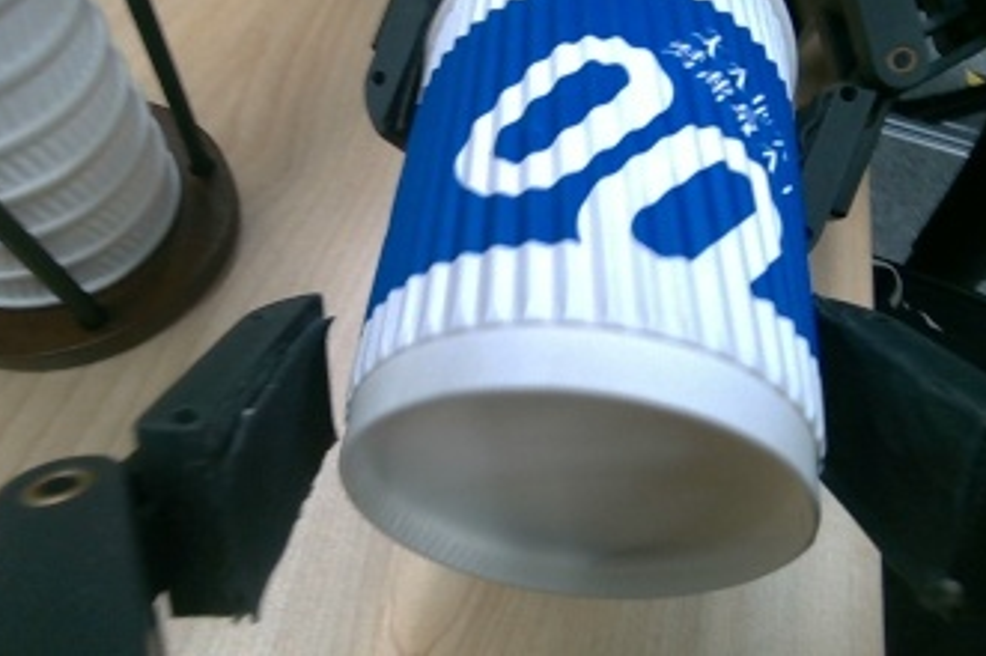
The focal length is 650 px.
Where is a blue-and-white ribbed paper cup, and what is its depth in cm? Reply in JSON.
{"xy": [585, 439], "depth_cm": 6.2}
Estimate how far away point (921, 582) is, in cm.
6.9
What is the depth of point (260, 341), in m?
0.079
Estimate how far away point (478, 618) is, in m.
0.172
